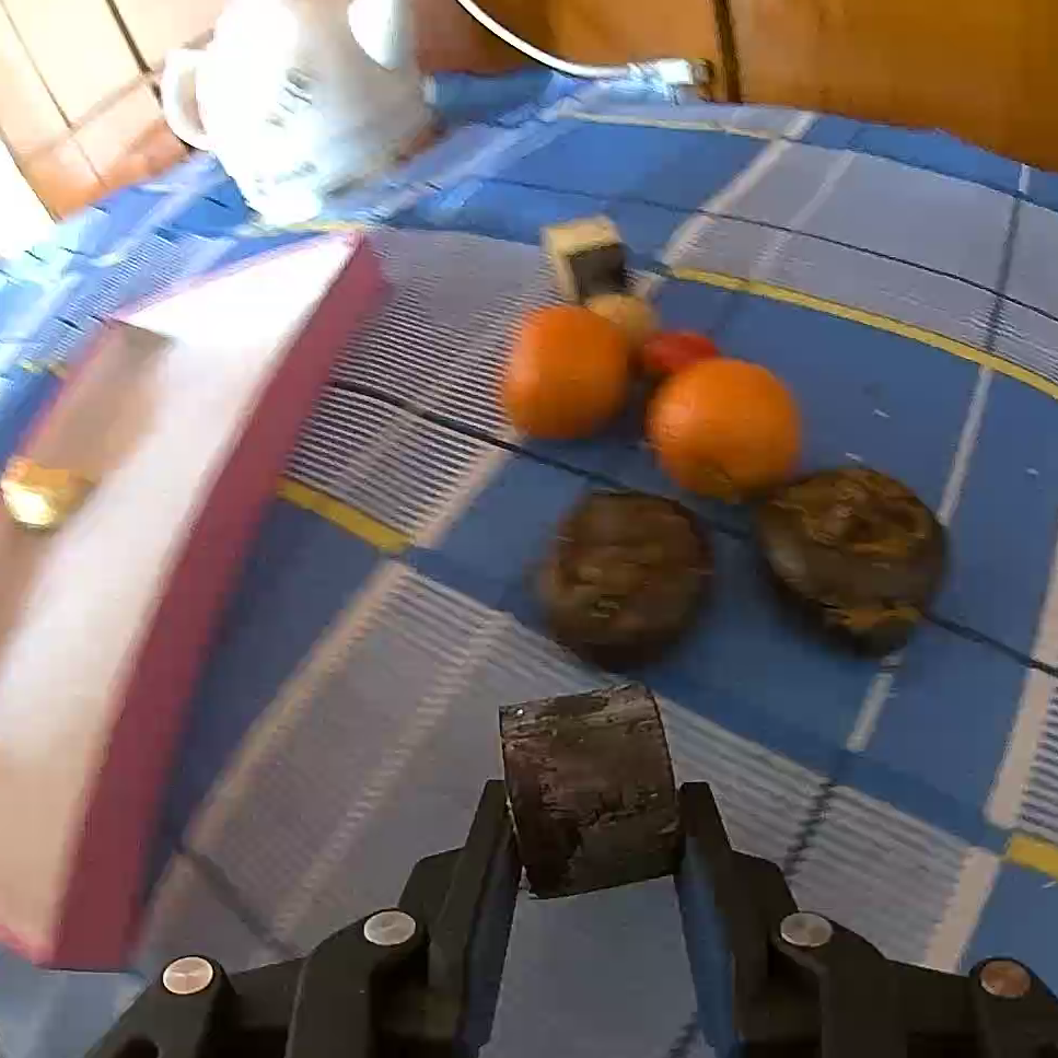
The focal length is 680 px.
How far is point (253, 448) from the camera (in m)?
0.20
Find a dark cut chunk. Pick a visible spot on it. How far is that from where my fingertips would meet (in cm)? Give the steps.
Where the fingertips would meet: at (601, 806), depth ≈ 12.9 cm
Dark cut chunk: at (589, 797), depth ≈ 10.7 cm
Forward = object depth - fingertip depth = 10.7 - 12.9 = -2.2 cm
Right of the fingertips ≈ -0.2 cm
Down from the fingertips ≈ -0.8 cm
Total distance = sqrt(forward^2 + right^2 + down^2) = sqrt((-2.2)^2 + (-0.2)^2 + (-0.8)^2) = 2.3 cm
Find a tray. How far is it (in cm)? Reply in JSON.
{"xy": [214, 536], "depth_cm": 18.6}
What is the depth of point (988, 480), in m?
0.17
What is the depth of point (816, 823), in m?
0.14
